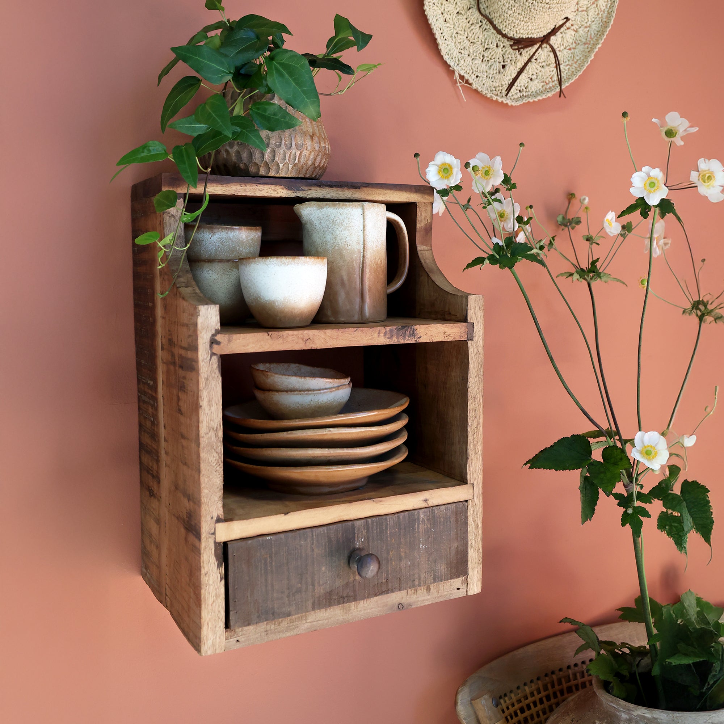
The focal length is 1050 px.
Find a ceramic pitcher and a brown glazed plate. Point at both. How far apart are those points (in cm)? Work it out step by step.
Ceramic pitcher: pixel (353, 257), depth ≈ 116.6 cm
Brown glazed plate: pixel (348, 415), depth ≈ 110.9 cm
Offset in the image plane ≈ 17.1 cm
Depth offset = 116.6 − 110.9 = 5.7 cm
Distance = √(offset in the image plane² + depth offset²) = √(17.1² + 5.7²) = 18.0 cm
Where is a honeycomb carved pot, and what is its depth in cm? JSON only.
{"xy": [278, 151], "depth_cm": 114.3}
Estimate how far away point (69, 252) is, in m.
1.210
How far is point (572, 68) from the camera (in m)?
1.499
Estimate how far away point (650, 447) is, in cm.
121.7
